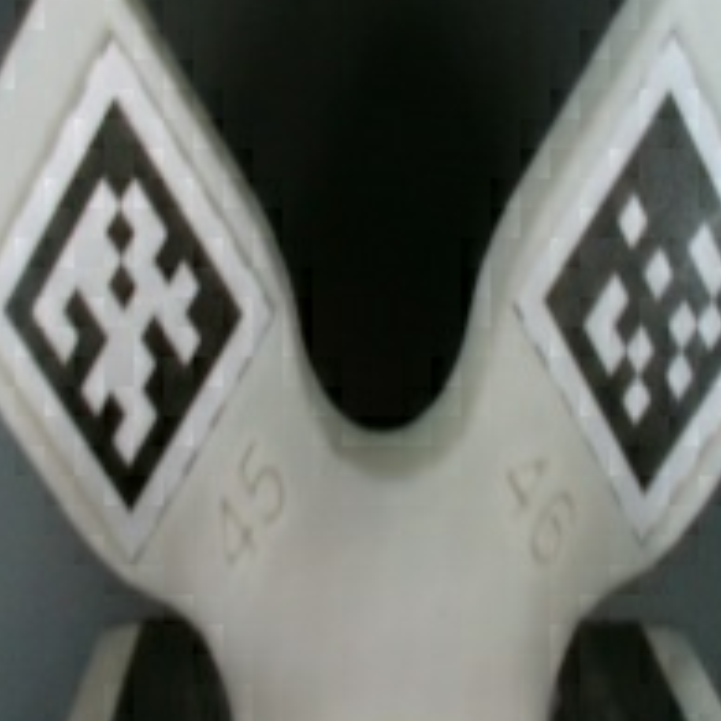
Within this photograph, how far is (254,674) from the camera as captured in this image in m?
0.075

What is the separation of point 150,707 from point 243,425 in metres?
0.025

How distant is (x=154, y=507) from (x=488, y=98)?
0.232 feet

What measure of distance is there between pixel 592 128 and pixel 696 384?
0.079 ft

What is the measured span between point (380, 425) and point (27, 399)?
62mm

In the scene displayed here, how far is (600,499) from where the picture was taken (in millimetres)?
69

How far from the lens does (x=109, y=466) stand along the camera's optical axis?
0.071 meters

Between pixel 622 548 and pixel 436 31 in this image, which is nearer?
pixel 622 548

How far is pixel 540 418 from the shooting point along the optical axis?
0.222ft

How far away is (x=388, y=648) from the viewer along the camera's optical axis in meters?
0.076

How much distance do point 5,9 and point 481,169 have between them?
8.6cm

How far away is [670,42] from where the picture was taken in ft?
0.210

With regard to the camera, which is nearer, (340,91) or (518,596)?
(518,596)

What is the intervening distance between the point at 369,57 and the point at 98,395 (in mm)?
59

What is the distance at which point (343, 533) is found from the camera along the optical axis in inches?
2.92

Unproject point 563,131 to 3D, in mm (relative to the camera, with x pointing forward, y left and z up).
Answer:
(70, -24, 15)

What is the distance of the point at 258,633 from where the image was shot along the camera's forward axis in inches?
2.95

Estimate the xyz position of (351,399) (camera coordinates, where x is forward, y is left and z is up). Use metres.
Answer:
(0.112, 0.002, -0.004)

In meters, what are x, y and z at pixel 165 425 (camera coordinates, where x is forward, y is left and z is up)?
(0.071, 0.024, -0.004)

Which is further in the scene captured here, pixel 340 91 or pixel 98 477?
pixel 340 91

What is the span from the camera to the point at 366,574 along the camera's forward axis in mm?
75
